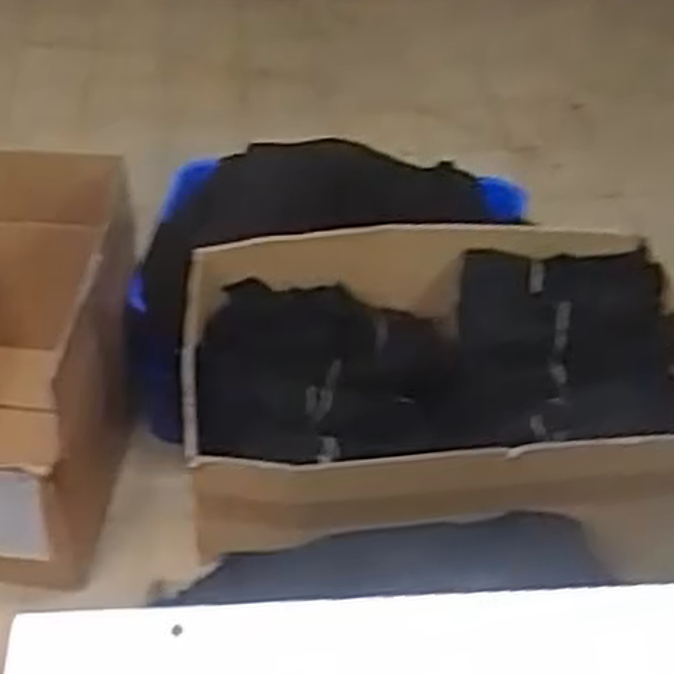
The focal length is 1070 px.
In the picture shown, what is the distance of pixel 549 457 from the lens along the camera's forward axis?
1137 mm

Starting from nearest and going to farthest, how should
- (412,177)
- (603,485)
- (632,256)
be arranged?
(603,485)
(632,256)
(412,177)

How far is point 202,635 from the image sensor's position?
0.742 meters

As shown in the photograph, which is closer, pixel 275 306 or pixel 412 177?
pixel 275 306

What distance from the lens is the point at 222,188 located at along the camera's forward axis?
178.0 cm

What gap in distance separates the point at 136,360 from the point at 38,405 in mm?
304

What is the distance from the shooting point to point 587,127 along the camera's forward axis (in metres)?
2.239

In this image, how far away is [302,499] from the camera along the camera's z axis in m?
1.169

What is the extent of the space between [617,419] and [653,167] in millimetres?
1062

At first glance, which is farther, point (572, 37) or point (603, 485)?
point (572, 37)

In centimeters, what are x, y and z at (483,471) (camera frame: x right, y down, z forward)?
(15.2, 14.0, 114.1)

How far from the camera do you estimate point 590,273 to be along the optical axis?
4.489 ft

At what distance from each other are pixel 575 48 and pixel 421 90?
34.2 cm

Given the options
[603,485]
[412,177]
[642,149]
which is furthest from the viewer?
[642,149]

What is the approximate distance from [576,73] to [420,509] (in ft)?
4.553

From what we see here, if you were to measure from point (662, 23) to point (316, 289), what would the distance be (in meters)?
1.234

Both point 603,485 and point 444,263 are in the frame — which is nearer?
point 603,485

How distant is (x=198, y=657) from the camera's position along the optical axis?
72.9 centimetres

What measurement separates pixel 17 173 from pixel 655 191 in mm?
1203

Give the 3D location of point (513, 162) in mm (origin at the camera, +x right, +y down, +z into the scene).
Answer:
(341, -342, 2114)

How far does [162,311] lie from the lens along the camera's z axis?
1699mm

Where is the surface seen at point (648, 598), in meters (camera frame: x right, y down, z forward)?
(0.209, 0.177, 0.753)

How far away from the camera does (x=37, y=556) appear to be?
1.623 meters
